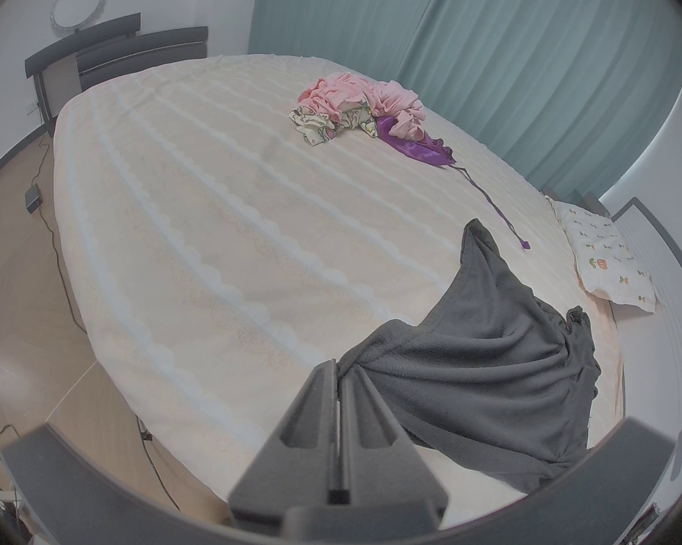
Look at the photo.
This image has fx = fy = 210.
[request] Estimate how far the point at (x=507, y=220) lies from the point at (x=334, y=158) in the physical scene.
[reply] 43.7 cm
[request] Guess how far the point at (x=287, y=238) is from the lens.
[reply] 21.2 cm
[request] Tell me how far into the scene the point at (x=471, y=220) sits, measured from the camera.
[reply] 35.3 cm
